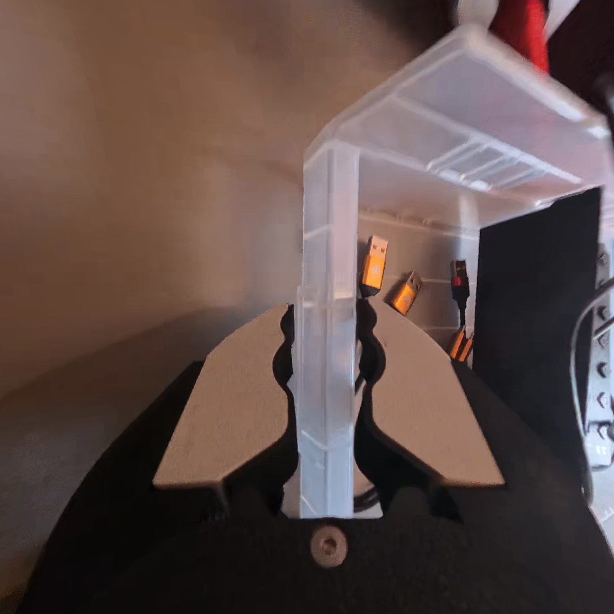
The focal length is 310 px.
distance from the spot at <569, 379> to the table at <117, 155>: 25 centimeters
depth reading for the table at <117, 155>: 15 centimeters
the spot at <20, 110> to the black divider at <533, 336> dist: 27 centimeters
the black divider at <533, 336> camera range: 18 centimeters
